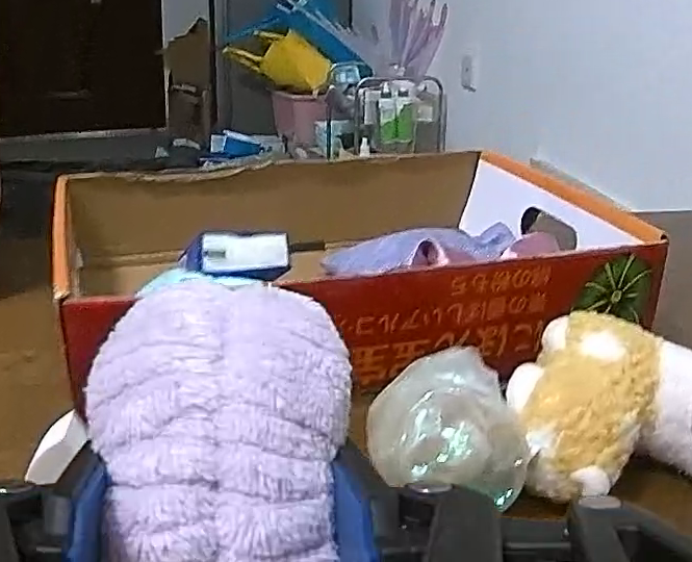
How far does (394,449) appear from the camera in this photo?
28.4 centimetres

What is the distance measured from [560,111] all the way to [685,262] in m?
0.98

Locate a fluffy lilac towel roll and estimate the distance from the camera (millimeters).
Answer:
(218, 452), 129 millimeters

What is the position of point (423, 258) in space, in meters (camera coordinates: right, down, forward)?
(0.043, -0.012, 0.430)

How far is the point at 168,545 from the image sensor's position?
119 mm

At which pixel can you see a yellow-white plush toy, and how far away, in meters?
[603, 400], 0.299 meters

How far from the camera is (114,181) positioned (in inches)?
20.58

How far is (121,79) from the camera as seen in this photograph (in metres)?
4.59

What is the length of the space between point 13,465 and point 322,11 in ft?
8.11

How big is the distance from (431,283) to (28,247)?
35.6 centimetres

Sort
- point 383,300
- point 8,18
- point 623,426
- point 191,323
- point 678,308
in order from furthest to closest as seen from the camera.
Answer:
point 8,18 > point 678,308 > point 383,300 > point 623,426 > point 191,323

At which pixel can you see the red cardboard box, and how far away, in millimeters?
[436, 296], 373 millimeters

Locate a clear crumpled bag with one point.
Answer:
[446,431]

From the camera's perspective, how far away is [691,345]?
45.6 cm

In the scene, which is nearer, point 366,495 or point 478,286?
point 366,495

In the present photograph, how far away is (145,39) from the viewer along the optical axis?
4.54m

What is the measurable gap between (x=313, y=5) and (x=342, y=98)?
1.805ft

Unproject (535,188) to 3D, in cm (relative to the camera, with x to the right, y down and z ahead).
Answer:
(13.7, -6.5, 54.6)

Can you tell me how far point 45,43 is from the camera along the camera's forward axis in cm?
437.9

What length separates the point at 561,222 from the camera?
20.36 inches
